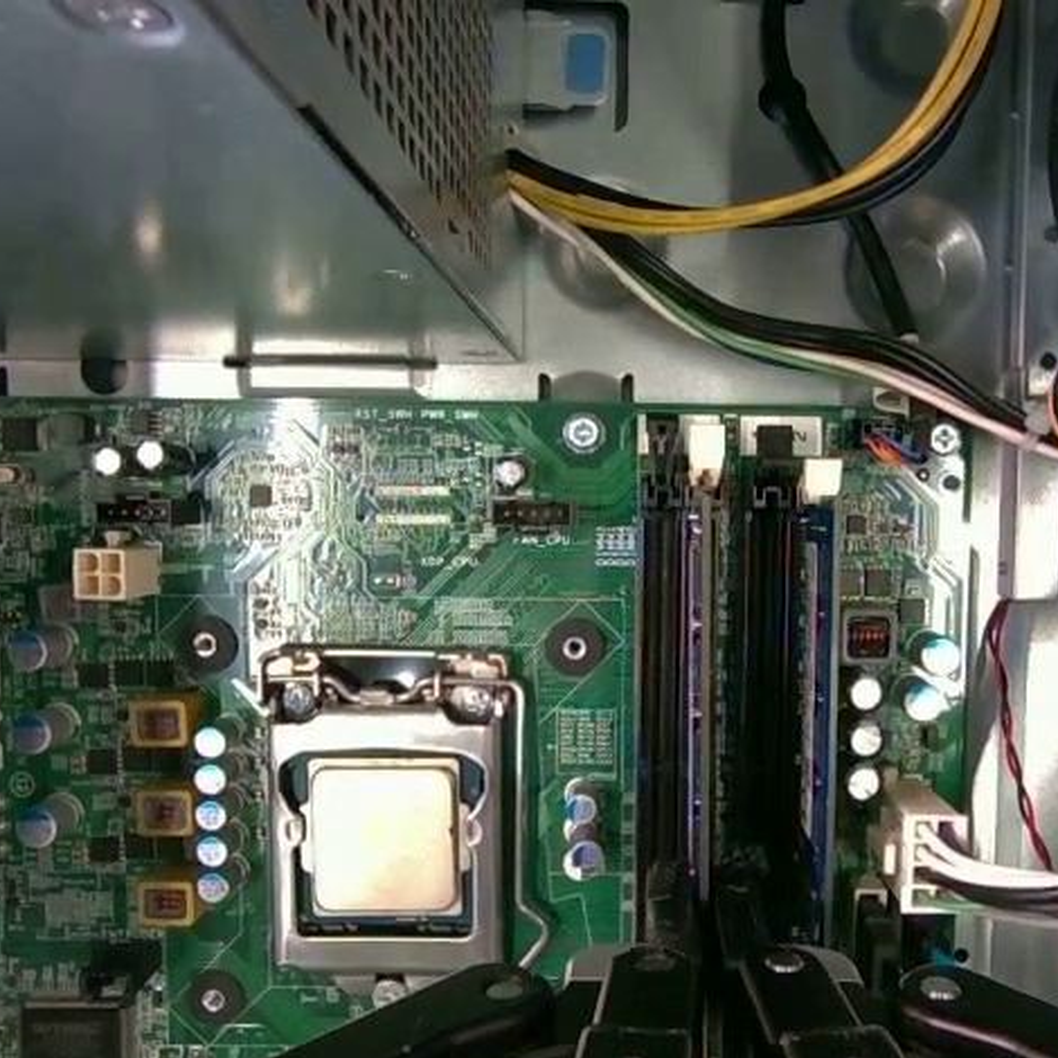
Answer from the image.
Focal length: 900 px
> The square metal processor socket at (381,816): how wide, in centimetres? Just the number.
3.0
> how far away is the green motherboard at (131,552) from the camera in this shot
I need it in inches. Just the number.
6.7
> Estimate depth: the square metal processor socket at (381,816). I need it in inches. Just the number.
7.0
